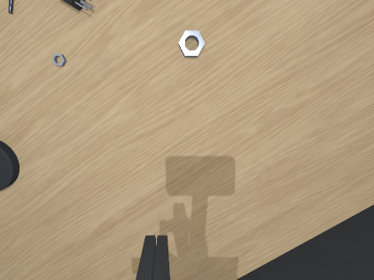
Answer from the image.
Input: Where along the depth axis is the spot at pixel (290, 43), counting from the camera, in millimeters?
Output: 371 millimeters
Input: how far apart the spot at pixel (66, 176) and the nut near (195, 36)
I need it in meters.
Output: 0.301 meters
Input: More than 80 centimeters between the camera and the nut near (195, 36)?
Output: no
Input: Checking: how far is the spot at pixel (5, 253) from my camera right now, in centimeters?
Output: 40.8 centimeters
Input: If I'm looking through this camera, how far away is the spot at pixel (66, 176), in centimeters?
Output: 38.9 centimeters
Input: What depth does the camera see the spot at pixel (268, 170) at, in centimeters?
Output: 40.5 centimeters
